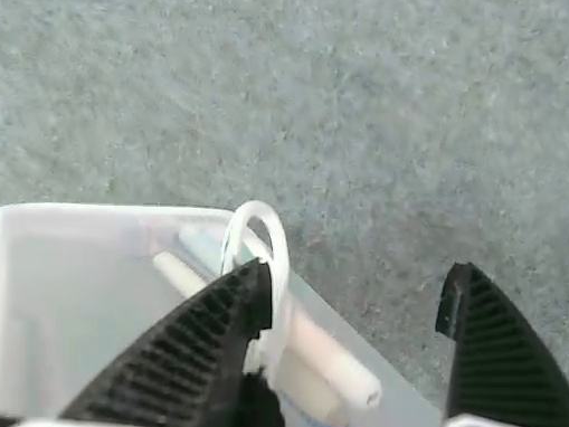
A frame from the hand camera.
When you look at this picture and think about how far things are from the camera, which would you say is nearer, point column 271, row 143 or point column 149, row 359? Point column 149, row 359
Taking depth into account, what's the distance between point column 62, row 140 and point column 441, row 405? 26.4 centimetres
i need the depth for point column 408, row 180 28.3 centimetres
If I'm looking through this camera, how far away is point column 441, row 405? 28.7 centimetres
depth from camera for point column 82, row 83 29.6 centimetres
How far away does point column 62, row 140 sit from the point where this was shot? 29.8 centimetres
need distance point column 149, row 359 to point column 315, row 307 20.2 centimetres
